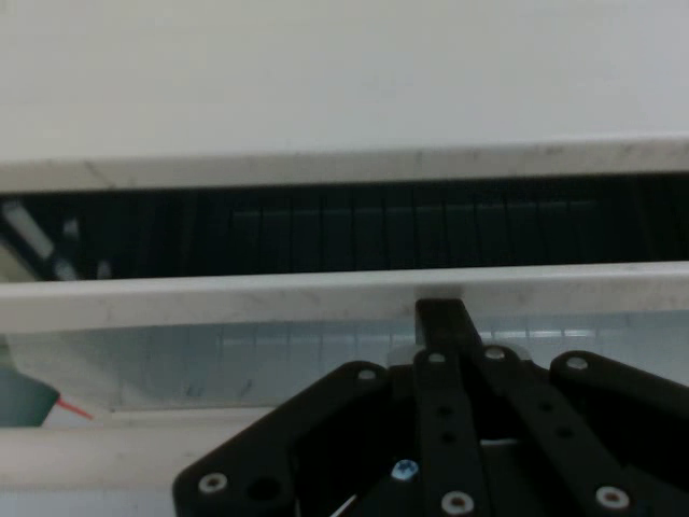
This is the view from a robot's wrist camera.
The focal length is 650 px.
**quick q: point (x=294, y=437) under 270mm from the cam?**
yes

**distance from point (x=464, y=437) to point (x=294, y=437)? I need it in millimetres. Tell me briefly.**
About 31mm.

**depth from camera for point (x=228, y=451)
I need it in millimetres. Tell me briefly.**
Approximately 117mm.

**Please compare point (x=440, y=369) and point (x=464, y=437) and say which is nearer to the camera. Tell me briefly.**
Closer: point (x=464, y=437)

**Need depth of point (x=509, y=458) from the camera. I need it in millimetres. Tell me briefly.**
Point (x=509, y=458) sits about 116mm away.

**Is point (x=210, y=497) at less than 200mm from the camera?**
yes

**What depth does the camera see point (x=551, y=400) at? I need it in millimetres. Tell me briefly.**
About 122mm.

